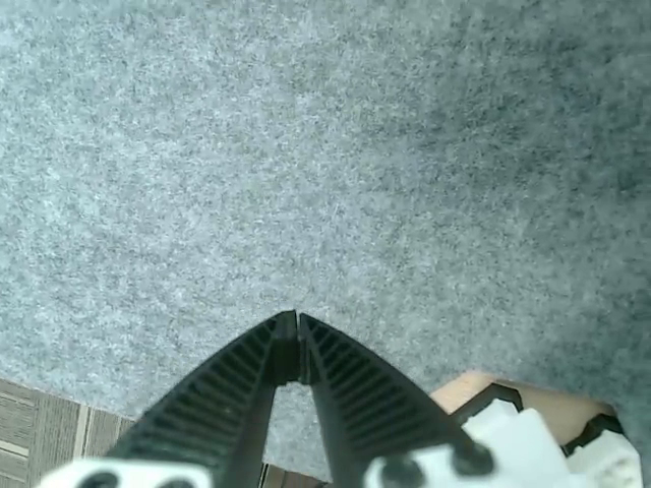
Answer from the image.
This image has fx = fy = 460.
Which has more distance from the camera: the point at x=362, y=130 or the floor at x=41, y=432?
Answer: The floor at x=41, y=432
